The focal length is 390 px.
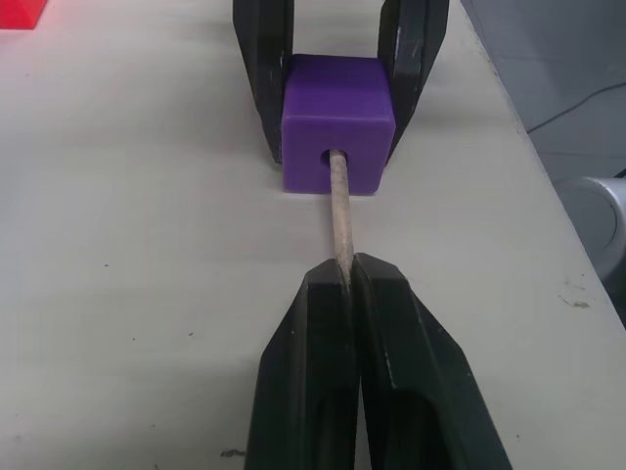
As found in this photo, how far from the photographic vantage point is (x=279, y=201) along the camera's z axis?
0.117 m

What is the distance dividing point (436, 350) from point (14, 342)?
0.097m

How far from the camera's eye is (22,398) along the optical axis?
86mm

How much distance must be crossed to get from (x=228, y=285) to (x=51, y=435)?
5.0 cm

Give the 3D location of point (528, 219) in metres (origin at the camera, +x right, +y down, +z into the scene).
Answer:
(0.068, -0.004, 0.120)

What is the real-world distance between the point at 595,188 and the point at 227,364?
11.52 inches

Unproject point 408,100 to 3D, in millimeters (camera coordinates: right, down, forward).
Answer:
(27, -38, 108)

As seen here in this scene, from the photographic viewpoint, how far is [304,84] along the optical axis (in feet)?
0.348

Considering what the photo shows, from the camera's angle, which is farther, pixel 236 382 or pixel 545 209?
pixel 545 209

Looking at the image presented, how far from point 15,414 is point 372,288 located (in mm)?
83

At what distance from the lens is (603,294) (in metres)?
0.108

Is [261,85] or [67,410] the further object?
[261,85]

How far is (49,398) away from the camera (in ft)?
0.281

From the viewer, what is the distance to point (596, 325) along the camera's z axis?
0.337 feet

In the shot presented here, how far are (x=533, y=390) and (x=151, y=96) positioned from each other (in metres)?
0.151

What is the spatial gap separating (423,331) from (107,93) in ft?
0.452

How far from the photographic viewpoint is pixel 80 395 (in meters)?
0.086

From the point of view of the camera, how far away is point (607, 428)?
3.52 inches

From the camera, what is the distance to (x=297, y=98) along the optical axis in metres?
0.103

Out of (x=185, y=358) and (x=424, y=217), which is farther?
(x=424, y=217)

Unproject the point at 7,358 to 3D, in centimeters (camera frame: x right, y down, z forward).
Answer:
(-7.2, 3.0, 9.0)
